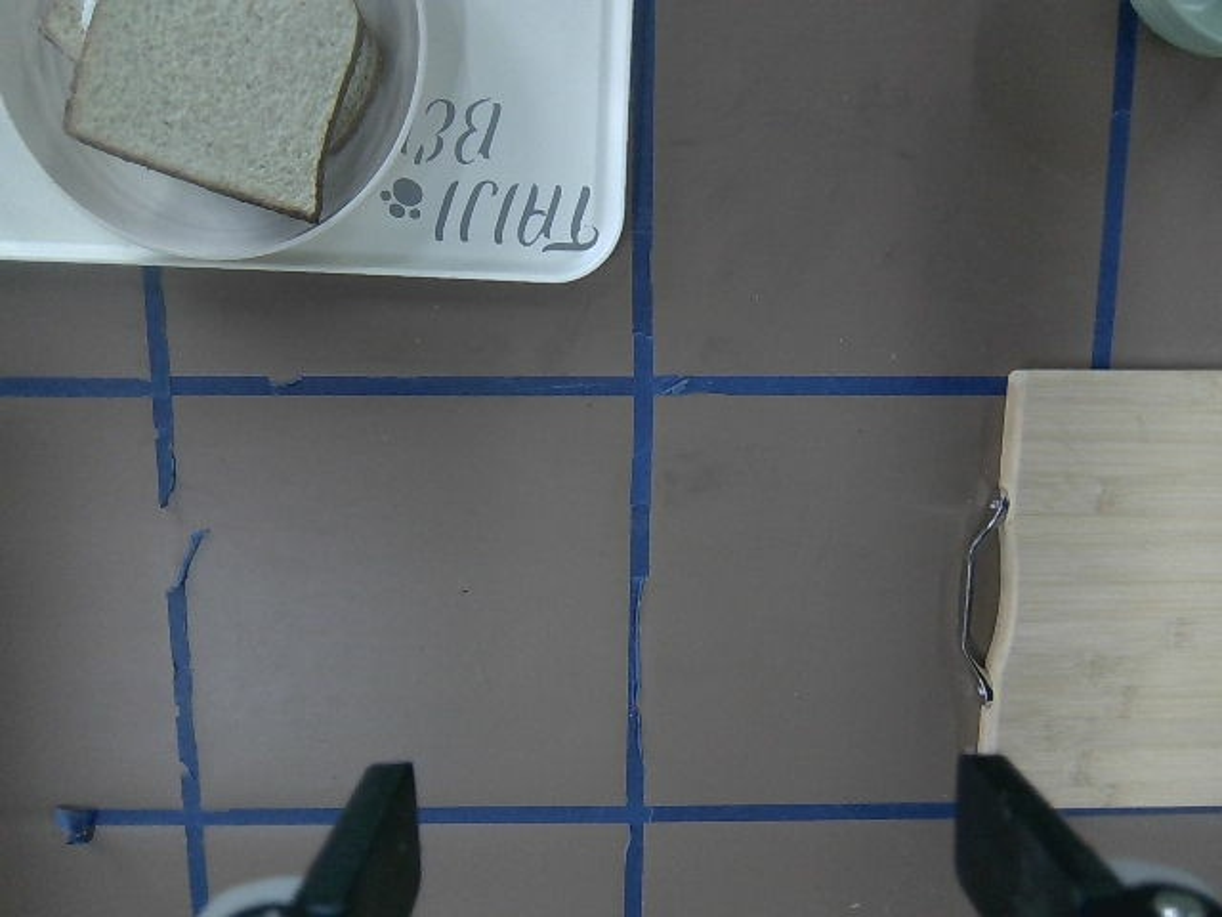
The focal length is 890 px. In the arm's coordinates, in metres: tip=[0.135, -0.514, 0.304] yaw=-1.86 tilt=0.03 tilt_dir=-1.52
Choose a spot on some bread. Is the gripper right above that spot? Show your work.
Bread: pixel (214, 94)
Going straight down, the gripper lands at: (625, 509)
Offset right in the image ~ -0.174 m
Offset up in the image ~ 0.196 m
Image right, in the arm's axes = (cos(yaw), sin(yaw)) = (cos(-1.86), sin(-1.86)) = (-0.285, -0.958)
Image up, in the arm's axes = (-sin(yaw), cos(yaw)) = (0.958, -0.285)
Move = offset right * image right + offset up * image up = -0.174 * (-0.285, -0.958) + 0.196 * (0.958, -0.285) = (0.237, 0.111) m
New position = tip + move = (0.135, -0.514) + (0.237, 0.111) = (0.372, -0.403) m
Length of the move = sqrt(0.237**2 + 0.111**2) = 0.262 m
Lined up (within 0.02 m)? 0.262 >= 0.02, so no
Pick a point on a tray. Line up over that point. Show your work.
Tray: pixel (503, 190)
Going straight down, the gripper lands at: (625, 509)
Offset right in the image ~ -0.056 m
Offset up in the image ~ 0.162 m
Image right, in the arm's axes = (cos(yaw), sin(yaw)) = (cos(-1.86), sin(-1.86)) = (-0.285, -0.958)
Image up, in the arm's axes = (-sin(yaw), cos(yaw)) = (0.958, -0.285)
Move = offset right * image right + offset up * image up = -0.056 * (-0.285, -0.958) + 0.162 * (0.958, -0.285) = (0.171, 0.007) m
New position = tip + move = (0.135, -0.514) + (0.171, 0.007) = (0.306, -0.507) m
Length of the move = sqrt(0.171**2 + 0.007**2) = 0.171 m
Lined up to begin with (within 0.02 m)? 0.171 >= 0.02, so no
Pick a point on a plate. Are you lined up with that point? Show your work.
Plate: pixel (159, 211)
Going straight down, the gripper lands at: (625, 509)
Offset right in the image ~ -0.225 m
Offset up in the image ~ 0.155 m
Image right, in the arm's axes = (cos(yaw), sin(yaw)) = (cos(-1.86), sin(-1.86)) = (-0.285, -0.958)
Image up, in the arm's axes = (-sin(yaw), cos(yaw)) = (0.958, -0.285)
Move = offset right * image right + offset up * image up = -0.225 * (-0.285, -0.958) + 0.155 * (0.958, -0.285) = (0.213, 0.171) m
New position = tip + move = (0.135, -0.514) + (0.213, 0.171) = (0.348, -0.343) m
Length of the move = sqrt(0.213**2 + 0.171**2) = 0.273 m
Lined up (within 0.02 m)? 0.273 >= 0.02, so no
